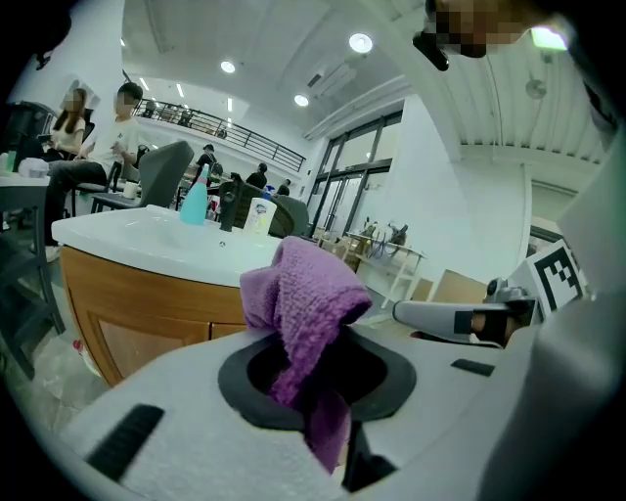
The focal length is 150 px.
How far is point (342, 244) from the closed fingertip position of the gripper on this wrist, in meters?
2.676

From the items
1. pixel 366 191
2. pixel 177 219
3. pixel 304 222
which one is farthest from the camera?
pixel 366 191

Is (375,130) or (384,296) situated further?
(375,130)

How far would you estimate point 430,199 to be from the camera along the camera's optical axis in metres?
1.913

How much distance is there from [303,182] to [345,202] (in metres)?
2.438

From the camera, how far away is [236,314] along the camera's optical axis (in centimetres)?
21.5

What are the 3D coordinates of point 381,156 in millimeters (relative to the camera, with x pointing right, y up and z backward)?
(1759, 2339, -3172)

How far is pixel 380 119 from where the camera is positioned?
10.709ft

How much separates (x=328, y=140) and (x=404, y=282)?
5883mm

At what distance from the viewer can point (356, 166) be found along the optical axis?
3750 mm

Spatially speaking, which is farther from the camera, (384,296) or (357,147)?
(357,147)

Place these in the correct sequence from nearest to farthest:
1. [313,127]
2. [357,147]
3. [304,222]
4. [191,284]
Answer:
[191,284] → [304,222] → [357,147] → [313,127]

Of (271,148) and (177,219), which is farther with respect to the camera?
(271,148)

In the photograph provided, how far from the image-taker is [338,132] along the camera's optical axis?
180.53 inches

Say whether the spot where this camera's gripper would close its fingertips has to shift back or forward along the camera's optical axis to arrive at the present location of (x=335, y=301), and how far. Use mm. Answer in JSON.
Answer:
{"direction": "back", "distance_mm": 37}

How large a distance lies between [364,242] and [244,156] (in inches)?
208.61

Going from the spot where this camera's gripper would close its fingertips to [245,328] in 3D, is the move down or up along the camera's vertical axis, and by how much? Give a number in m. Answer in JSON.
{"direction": "down", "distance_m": 0.086}

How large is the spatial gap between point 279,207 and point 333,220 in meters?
3.638

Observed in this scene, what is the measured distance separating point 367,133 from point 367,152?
84.1cm

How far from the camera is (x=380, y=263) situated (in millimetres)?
2112

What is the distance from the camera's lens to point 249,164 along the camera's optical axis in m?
4.930

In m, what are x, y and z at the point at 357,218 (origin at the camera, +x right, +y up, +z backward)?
(1.117, 0.740, -3.517)

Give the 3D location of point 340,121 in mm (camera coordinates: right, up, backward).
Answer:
(1001, 4432, -4178)

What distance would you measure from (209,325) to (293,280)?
21.9 centimetres

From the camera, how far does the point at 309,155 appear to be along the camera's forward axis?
5.681m

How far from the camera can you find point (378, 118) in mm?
3358

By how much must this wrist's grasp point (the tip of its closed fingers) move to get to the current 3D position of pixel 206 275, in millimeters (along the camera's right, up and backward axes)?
(-154, 16, -68)
